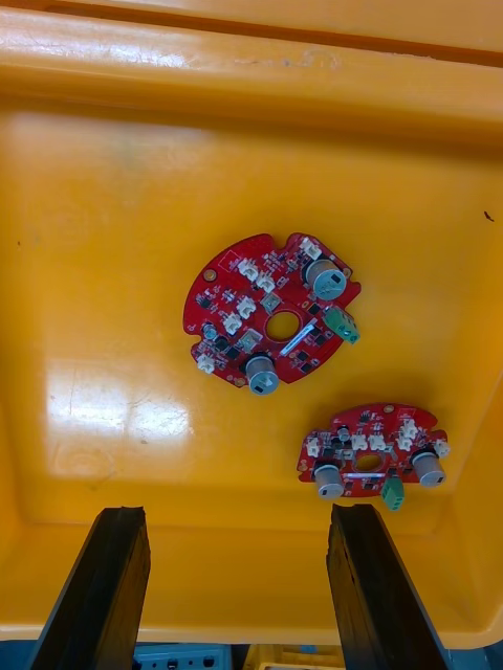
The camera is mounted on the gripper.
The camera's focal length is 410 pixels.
Measure the width of the circuit board at <231, 306> from the image. (Unit: millimeters) Roughly is fine. 84 millimeters
Can you tell how far the circuit board at <231, 306> is from the camera? (Unit: millimeters) Roughly is fine. 210 millimeters
